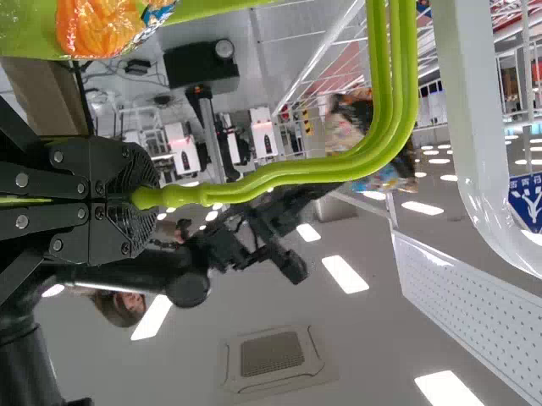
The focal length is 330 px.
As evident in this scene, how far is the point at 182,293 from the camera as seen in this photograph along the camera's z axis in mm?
497

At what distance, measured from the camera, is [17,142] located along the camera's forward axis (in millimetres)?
124

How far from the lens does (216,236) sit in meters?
0.509

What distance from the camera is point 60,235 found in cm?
13.7

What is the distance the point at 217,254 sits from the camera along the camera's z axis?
510 mm

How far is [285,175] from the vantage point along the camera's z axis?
6.87 inches

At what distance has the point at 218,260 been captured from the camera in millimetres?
512
